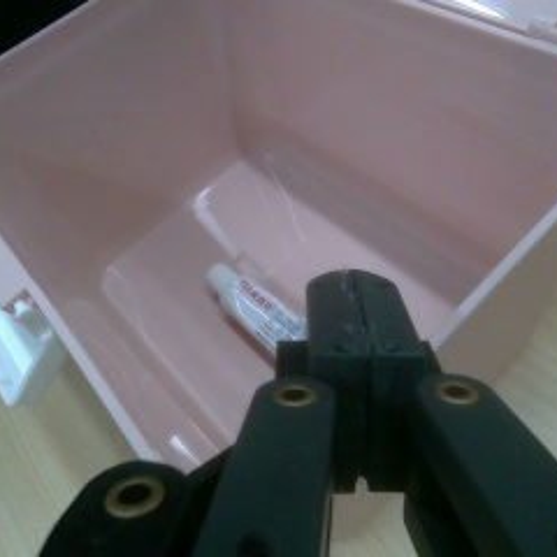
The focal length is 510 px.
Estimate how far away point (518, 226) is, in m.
0.212
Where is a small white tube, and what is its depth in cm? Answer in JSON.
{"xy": [254, 309], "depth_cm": 24.7}
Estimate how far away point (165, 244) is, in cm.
30.0
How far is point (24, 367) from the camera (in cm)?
15.0
